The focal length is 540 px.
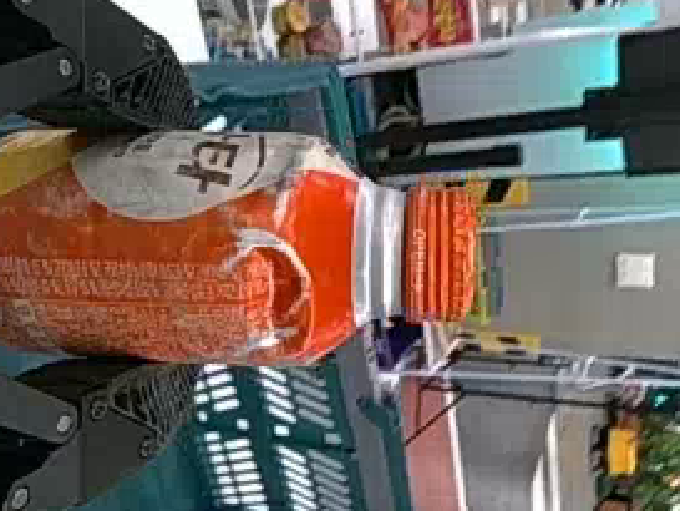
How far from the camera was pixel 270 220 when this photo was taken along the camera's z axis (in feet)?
0.403

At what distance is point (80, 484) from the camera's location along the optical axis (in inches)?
4.92

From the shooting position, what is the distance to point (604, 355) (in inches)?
78.74

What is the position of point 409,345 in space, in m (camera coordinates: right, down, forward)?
(0.268, 0.339, 2.035)

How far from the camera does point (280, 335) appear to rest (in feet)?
0.427

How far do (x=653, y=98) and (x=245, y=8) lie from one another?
46.23 inches

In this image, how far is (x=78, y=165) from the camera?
14.0 centimetres

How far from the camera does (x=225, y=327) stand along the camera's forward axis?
129 millimetres

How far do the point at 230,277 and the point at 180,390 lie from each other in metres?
0.052

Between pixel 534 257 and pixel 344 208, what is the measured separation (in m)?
2.046

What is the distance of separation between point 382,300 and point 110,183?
7.2cm

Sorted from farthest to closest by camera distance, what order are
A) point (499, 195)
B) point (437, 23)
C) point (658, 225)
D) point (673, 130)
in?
point (499, 195), point (658, 225), point (437, 23), point (673, 130)

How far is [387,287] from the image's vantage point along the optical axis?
0.139 meters

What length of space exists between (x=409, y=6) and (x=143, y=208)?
1311 millimetres

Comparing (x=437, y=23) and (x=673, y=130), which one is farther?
(x=437, y=23)

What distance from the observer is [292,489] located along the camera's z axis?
513mm

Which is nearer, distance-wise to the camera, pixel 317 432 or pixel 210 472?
pixel 317 432

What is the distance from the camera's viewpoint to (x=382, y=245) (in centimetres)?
13.7

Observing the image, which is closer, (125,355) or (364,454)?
(125,355)

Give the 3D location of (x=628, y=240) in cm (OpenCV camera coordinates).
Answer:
(103.5, -5.3, 183.2)

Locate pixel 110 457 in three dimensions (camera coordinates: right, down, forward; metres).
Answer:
(-0.053, 0.047, 0.133)

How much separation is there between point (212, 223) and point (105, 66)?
4.4 cm

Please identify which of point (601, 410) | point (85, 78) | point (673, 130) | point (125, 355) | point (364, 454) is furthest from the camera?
point (601, 410)
